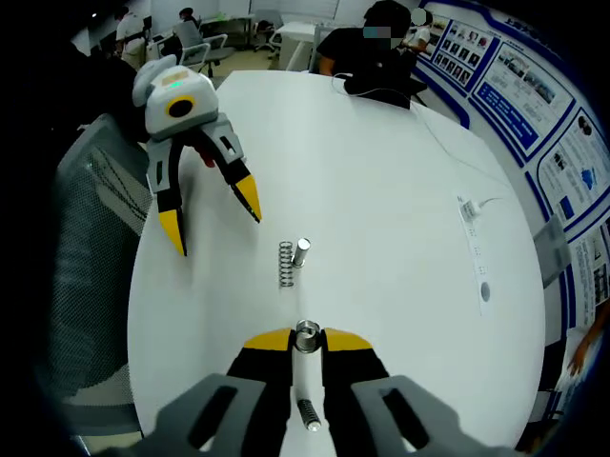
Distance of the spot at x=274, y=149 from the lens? roughly 31.3 centimeters
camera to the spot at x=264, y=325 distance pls roughly 20.3 centimeters
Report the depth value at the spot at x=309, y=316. roughly 21.5 centimeters
